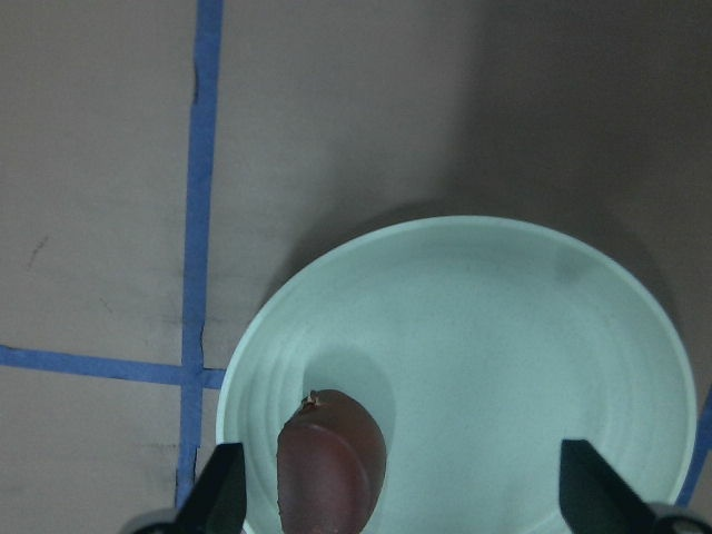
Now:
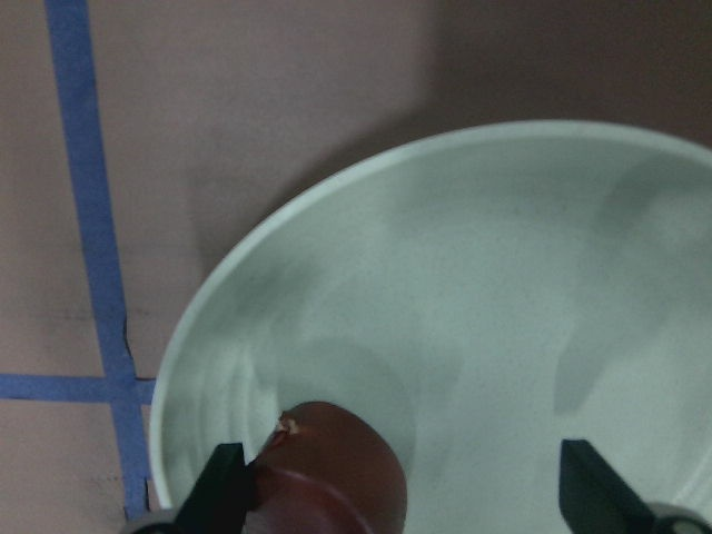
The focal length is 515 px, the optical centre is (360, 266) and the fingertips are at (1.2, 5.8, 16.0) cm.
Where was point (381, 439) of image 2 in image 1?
[372, 420]
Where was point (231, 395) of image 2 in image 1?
[271, 382]
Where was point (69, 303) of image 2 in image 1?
[168, 310]
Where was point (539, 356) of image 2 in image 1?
[482, 369]
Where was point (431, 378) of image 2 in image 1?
[408, 380]
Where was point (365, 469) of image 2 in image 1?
[360, 432]
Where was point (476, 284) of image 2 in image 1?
[441, 315]
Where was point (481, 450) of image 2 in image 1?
[441, 436]
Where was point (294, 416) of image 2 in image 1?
[317, 394]
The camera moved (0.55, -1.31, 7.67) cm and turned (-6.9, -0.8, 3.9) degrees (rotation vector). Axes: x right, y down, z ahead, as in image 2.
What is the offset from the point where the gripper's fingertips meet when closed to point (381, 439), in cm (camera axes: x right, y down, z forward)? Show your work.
Same point in image 1: (372, 420)
Lens distortion: small
Corrected for the turn = (372, 420) rotated by (6.9, 0.8, -3.9) degrees = (387, 353)
Disparity in y = 353 - 439 = -86 px
Pixels from centre = 353 - 266 = 87 px
Depth = (focal length * move down - pixels from centre * move ahead) / disparity = (515 * (-1.31) - 87 * 7.67) / (-86) = (-674.65 - 667.29) / (-86) = -1341.94 / (-86) = 15.6 cm
Right of the camera = (x - centre x) * depth / focal length = (381 - 360) * 15.6 / 515 = 0.6 cm
Down from the camera = (y - centre y) * depth / focal length = (439 - 266) * 15.6 / 515 = 5.2 cm
Offset = (right, down, depth) - fingertips = (0.6, 5.2, 15.6) - (1.2, 5.8, 16.0) = (-0.6, -0.6, -0.4) cm
Is that point where the fingertips would close? yes
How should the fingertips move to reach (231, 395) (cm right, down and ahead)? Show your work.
Same point in image 1: (271, 382)
Lens distortion: small
Corrected for the turn = (271, 382) rotated by (6.9, 0.8, -3.9) degrees = (286, 323)
Disparity in y = 323 - 395 = -72 px
Pixels from centre = 323 - 266 = 57 px
Depth = (focal length * move down - pixels from centre * move ahead) / disparity = (515 * (-1.31) - 57 * 7.67) / (-72) = (-674.65 - 437.19) / (-72) = -1111.84 / (-72) = 15.4 cm
Right of the camera = (x - centre x) * depth / focal length = (231 - 360) * 15.4 / 515 = -3.9 cm
Down from the camera = (y - centre y) * depth / focal length = (395 - 266) * 15.4 / 515 = 3.9 cm
Offset = (right, down, depth) - fingertips = (-3.9, 3.9, 15.4) - (1.2, 5.8, 16.0) = (-5.1, -1.9, -0.6) cm
Is that point where the fingertips would close? no
